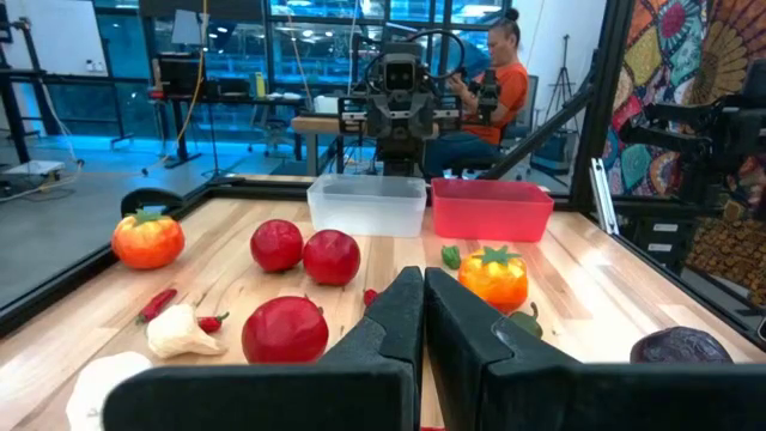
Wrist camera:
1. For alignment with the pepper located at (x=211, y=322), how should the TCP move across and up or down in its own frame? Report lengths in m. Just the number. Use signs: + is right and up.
-0.179, -0.164
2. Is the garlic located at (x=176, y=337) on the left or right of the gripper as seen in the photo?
left
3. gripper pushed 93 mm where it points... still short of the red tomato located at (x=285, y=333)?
yes
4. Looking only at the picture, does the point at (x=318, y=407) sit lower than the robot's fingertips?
yes
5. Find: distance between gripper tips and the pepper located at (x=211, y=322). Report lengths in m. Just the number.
0.325
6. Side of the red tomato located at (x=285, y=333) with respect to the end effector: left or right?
left
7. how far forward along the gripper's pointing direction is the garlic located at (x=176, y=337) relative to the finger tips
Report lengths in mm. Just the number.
177
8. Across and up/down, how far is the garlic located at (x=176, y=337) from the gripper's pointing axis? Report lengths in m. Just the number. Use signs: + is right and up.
-0.190, -0.150
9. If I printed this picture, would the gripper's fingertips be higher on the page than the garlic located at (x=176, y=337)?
yes
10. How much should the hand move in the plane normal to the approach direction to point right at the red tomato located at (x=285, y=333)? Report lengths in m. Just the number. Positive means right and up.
-0.087, -0.125
